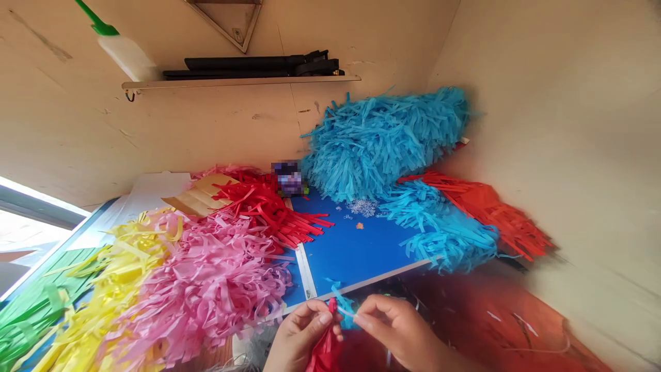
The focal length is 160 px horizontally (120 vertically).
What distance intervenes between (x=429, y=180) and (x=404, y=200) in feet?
0.523

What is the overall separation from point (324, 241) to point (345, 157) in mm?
348

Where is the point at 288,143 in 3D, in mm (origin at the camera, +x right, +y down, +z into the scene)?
(-178, -217, 625)

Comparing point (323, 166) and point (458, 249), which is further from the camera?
point (323, 166)

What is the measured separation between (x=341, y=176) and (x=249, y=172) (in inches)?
14.37

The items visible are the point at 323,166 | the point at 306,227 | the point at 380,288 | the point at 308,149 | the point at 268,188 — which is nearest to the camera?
the point at 380,288

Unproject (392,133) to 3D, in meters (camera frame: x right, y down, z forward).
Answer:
(0.166, -0.202, 0.470)

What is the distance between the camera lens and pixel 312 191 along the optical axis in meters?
0.596

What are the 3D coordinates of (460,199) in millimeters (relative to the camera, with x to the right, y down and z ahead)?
(395, 56, 512)

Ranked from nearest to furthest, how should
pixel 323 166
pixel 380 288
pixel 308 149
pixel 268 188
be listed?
pixel 380 288 < pixel 268 188 < pixel 323 166 < pixel 308 149

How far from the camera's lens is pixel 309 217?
0.493m

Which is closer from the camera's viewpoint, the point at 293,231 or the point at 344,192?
the point at 293,231

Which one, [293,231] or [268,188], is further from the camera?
[268,188]

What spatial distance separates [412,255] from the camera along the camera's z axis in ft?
1.288

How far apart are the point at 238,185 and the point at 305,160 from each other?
0.873 feet

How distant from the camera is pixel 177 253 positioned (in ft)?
1.212

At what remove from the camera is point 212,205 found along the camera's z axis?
0.507 m

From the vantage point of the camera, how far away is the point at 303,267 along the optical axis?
1.238ft

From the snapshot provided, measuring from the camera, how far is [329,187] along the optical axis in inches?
22.35

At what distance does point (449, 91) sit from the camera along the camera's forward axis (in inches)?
18.57

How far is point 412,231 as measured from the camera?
1.456ft

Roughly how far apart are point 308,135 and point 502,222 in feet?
2.295

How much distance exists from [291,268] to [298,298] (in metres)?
0.073
